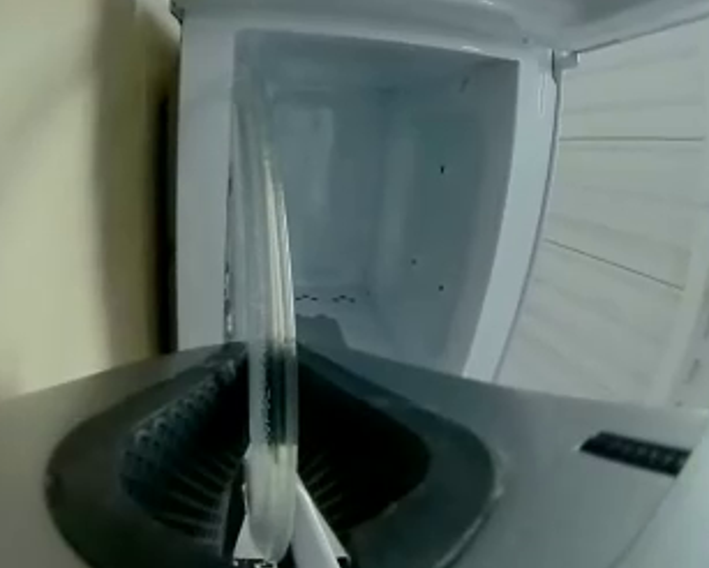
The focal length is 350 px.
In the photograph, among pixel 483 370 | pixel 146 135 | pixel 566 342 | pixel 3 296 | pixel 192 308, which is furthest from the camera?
pixel 566 342

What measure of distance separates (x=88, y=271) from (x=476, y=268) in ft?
0.816

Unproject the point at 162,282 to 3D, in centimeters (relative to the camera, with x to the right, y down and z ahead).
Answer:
(-13.4, 0.5, 22.8)

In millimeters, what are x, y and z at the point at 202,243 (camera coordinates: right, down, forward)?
(-87, -21, 188)

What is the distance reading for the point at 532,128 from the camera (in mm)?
213

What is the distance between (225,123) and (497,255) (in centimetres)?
19.8

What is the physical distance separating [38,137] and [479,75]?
27.6 centimetres

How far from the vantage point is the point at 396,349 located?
1.420 ft

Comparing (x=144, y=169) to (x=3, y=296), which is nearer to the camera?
(x=3, y=296)

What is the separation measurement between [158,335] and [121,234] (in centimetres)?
10.7

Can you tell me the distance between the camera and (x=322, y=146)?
440mm

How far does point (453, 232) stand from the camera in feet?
1.078

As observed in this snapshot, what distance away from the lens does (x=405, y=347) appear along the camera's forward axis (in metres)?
0.421

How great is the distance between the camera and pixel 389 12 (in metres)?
0.140

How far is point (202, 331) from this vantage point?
0.213 meters

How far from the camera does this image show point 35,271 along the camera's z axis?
0.081 m

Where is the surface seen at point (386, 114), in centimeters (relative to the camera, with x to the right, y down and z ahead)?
(5.1, -21.7, 42.8)

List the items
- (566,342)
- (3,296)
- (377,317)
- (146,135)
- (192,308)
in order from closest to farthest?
(3,296) < (146,135) < (192,308) < (377,317) < (566,342)

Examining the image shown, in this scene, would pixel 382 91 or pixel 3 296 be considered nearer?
pixel 3 296

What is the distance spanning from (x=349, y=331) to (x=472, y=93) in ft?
1.015

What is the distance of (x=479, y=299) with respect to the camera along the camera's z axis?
0.880 feet

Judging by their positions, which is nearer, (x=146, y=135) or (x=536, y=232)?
(x=146, y=135)

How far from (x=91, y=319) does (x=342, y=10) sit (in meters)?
0.186
